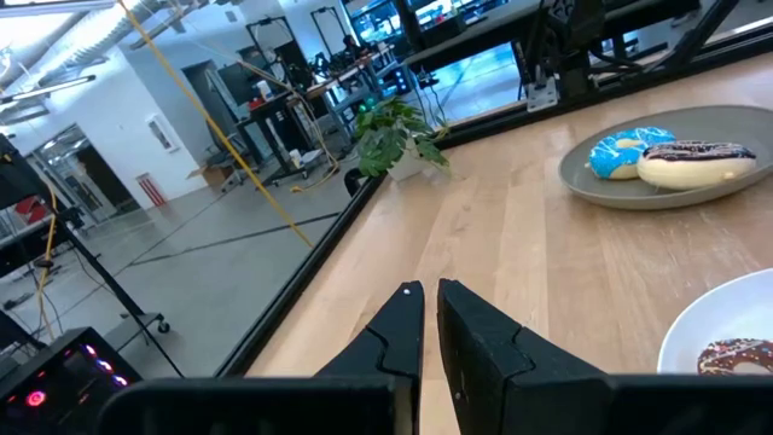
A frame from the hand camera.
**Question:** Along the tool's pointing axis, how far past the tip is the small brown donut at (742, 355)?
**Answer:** Approximately 7.3 centimeters

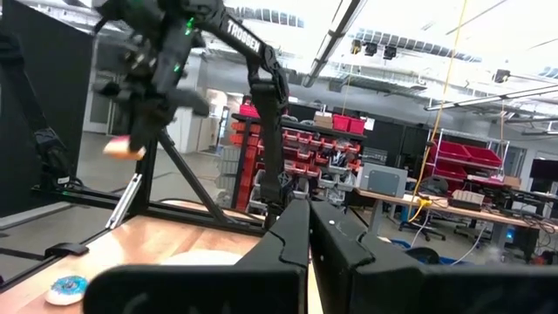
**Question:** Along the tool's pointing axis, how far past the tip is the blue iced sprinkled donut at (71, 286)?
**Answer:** Approximately 20.7 centimeters

